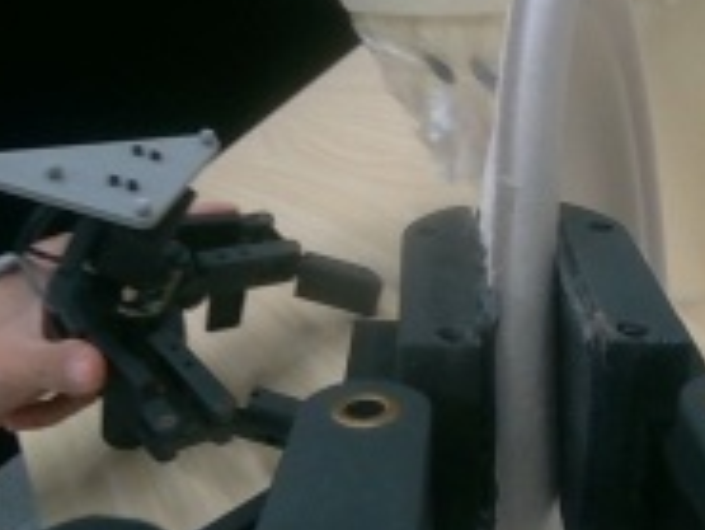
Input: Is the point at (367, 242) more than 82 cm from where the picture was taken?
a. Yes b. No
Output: b
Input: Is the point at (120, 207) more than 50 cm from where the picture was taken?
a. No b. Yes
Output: a
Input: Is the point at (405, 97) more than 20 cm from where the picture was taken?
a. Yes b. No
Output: a
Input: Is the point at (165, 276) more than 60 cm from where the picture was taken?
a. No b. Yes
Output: a
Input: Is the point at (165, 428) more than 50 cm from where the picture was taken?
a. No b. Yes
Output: a
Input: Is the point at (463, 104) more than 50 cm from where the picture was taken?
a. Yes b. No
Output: b
